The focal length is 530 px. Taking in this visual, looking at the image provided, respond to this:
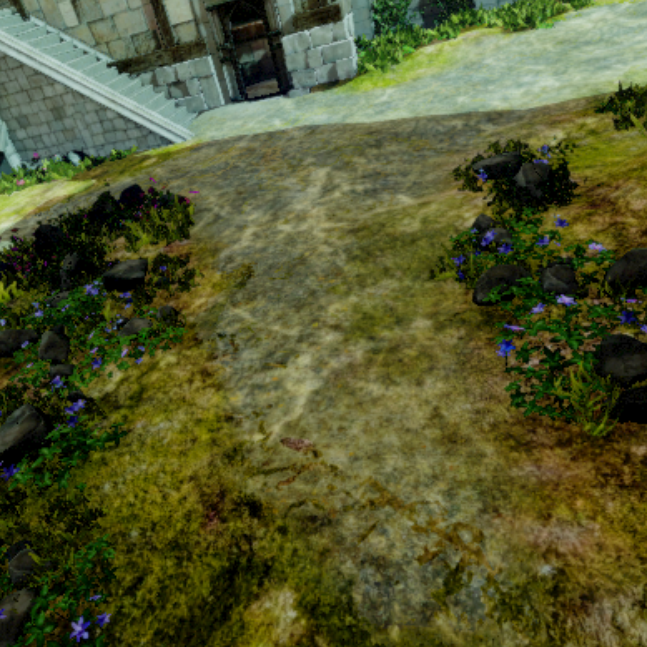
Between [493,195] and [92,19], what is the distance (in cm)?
1296

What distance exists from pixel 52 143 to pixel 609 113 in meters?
12.6

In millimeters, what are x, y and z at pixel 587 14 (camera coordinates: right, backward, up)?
(6422, -13424, 7590)

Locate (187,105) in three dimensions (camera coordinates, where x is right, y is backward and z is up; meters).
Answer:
(-3.89, -14.72, 6.18)

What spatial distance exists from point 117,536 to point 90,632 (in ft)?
2.08

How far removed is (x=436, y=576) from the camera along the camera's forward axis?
2.97 metres

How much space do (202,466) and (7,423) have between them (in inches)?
78.1

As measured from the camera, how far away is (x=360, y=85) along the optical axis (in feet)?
44.8

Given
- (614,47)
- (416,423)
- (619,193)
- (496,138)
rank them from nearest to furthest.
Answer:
1. (416,423)
2. (619,193)
3. (496,138)
4. (614,47)

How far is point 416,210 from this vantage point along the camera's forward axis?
6931mm

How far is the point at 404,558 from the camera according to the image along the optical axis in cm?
308

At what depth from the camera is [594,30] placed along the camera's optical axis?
12.6 meters

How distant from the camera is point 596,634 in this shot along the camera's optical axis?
2616 millimetres

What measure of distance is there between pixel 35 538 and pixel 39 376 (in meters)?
2.09

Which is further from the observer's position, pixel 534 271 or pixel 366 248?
pixel 366 248

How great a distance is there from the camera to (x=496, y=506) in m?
3.25

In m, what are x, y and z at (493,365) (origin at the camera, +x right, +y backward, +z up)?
(1.30, -4.25, -0.32)

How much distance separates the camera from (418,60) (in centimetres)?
1403

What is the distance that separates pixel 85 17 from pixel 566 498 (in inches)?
643

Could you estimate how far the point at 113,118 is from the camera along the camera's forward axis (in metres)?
12.8

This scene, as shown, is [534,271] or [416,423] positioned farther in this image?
[534,271]

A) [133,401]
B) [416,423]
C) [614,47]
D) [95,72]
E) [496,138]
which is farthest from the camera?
[95,72]

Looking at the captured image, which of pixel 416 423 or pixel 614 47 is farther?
pixel 614 47
